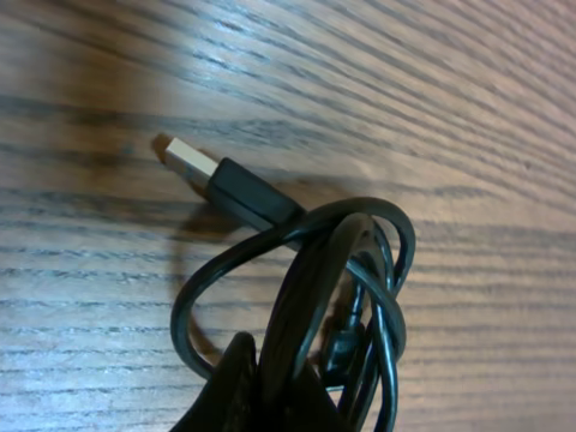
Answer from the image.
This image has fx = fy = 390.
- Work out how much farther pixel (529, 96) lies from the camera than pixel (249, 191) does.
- Estimated 3.3 cm.
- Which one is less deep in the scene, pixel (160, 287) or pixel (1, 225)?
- Pixel (1, 225) is closer to the camera.
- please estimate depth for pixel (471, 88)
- Pixel (471, 88) sits about 12.5 cm away.
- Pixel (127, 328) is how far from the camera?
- Maybe 11.1 cm.
